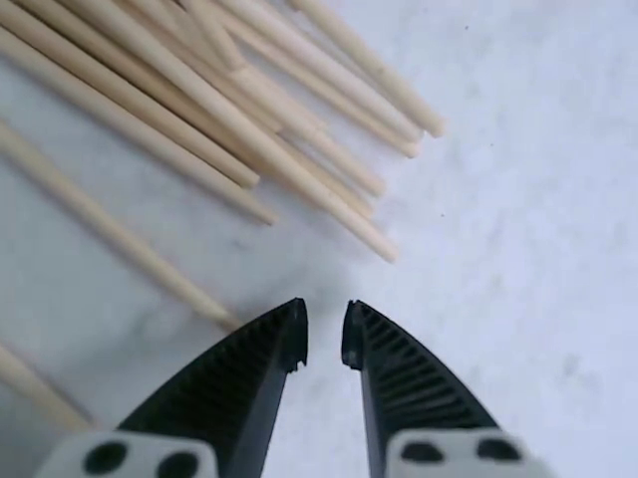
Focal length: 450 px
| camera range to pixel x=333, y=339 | 14.6 centimeters |
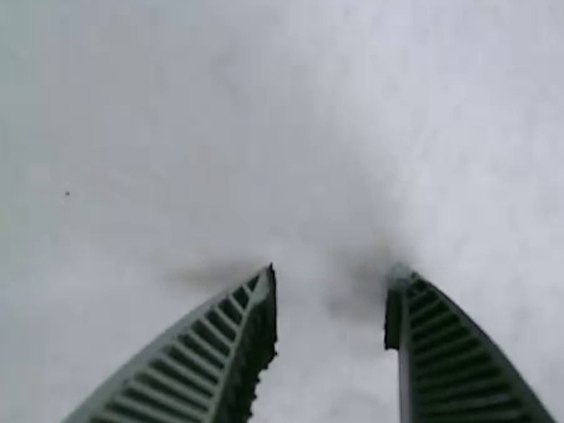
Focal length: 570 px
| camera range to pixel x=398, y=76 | 11.3 centimeters |
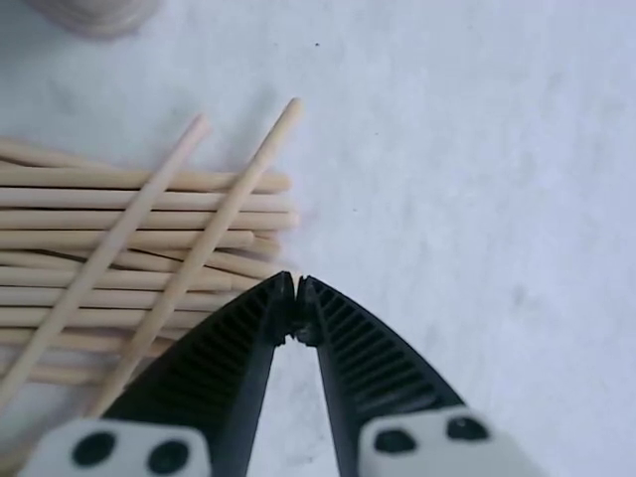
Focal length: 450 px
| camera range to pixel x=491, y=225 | 18.0 centimeters |
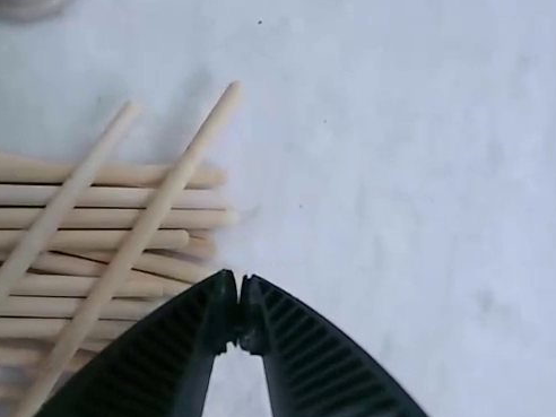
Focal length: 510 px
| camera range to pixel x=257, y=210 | 17.2 centimeters |
